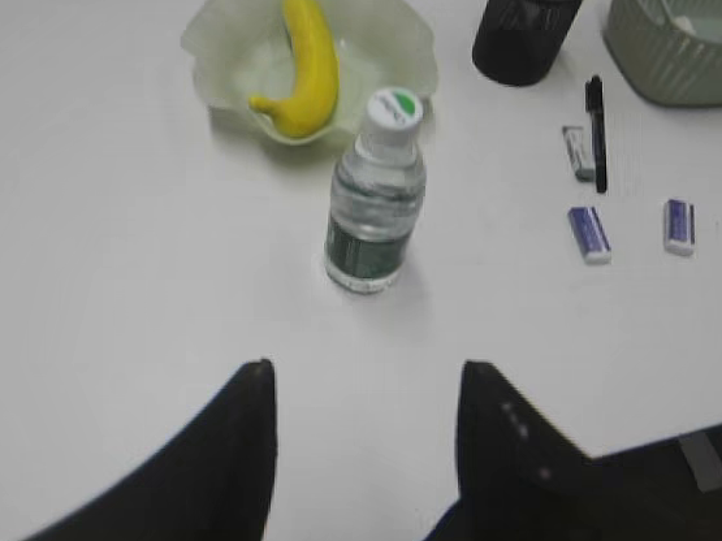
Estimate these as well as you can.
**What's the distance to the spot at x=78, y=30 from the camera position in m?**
0.582 meters.

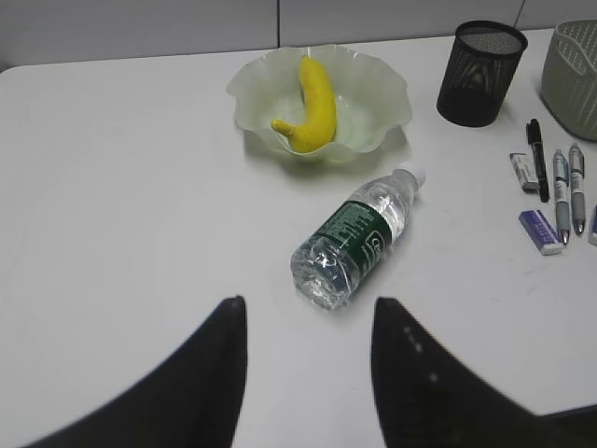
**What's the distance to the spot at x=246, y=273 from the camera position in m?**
0.420 meters.

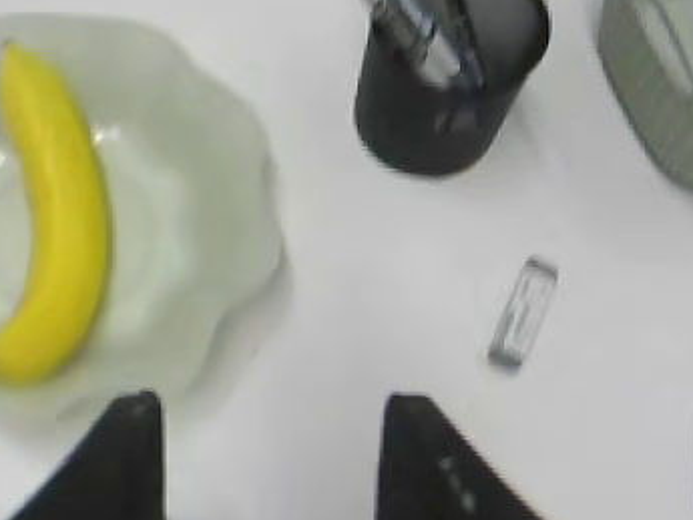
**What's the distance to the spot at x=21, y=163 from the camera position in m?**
0.474 meters.

